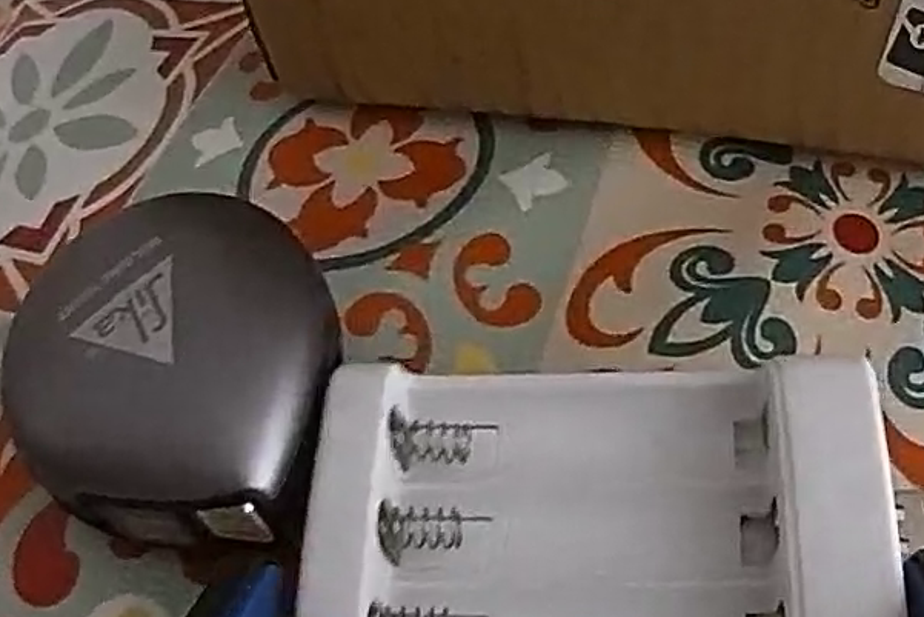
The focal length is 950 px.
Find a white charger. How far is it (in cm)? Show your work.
Location: (518, 542)
Opposite edges: (303, 546), (896, 537)
Span in pixels = √((896 - 303)² + (546 - 537)²) = 593 px
True span ≈ 7.4 cm
Depth = focal length · true span / span in pixels = 950 · 7.4 / 593 = 11.9 cm
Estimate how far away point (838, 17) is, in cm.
14.2
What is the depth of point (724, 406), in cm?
13.0
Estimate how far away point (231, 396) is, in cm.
12.0
